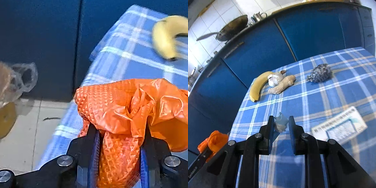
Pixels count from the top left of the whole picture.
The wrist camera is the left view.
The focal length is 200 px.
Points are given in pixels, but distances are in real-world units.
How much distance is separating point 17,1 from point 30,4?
0.138 feet

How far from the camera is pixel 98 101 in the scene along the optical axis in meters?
0.111

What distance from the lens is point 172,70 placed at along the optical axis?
290 mm

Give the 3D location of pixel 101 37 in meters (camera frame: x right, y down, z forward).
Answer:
(0.023, -0.175, 0.621)

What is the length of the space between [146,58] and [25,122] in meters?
0.665

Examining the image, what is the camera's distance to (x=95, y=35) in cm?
61.3

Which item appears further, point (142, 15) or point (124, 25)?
point (142, 15)

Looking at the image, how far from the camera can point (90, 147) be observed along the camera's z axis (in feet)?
0.295

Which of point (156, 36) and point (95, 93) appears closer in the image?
point (95, 93)

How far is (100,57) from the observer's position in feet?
0.944

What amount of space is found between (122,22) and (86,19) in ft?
0.764

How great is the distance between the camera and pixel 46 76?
2.470 ft

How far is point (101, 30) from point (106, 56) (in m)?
0.339

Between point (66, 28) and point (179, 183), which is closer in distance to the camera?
point (179, 183)

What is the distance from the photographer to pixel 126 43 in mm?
317

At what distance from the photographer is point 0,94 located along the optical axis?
589 millimetres

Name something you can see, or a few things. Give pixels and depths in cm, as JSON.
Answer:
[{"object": "crumpled orange plastic bag", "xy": [139, 107], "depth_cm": 10.2}]

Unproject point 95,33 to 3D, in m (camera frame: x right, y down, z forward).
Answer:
(0.004, -0.184, 0.608)
